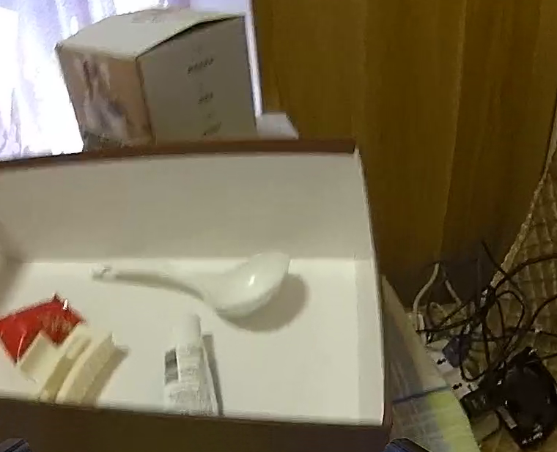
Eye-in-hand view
The range from the camera to the surface at 309,32 is 68.7 cm.
A straight line from the surface at 157,269 to the surface at 549,202 would be 62.7 cm long.
In the comparison between the surface at 549,202 and the surface at 192,50, the closer to the camera is the surface at 192,50.
